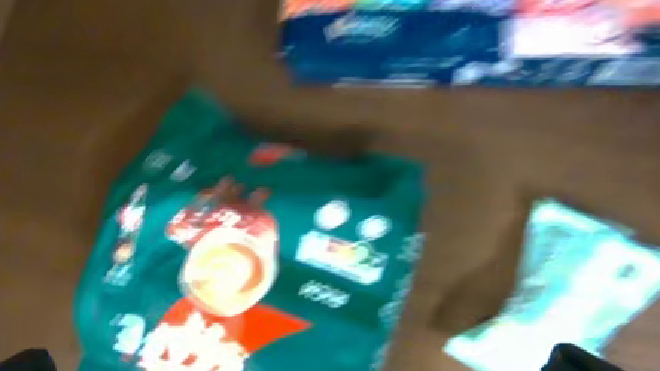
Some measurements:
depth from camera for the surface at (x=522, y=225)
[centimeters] 33.5cm.
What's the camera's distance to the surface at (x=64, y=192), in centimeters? 41.1cm.
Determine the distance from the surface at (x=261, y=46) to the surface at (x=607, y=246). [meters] 0.296m.
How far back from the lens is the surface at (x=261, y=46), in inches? 16.2in.
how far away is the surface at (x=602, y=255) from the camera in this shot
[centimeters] 29.2cm.
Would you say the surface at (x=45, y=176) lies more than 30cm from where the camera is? Yes.
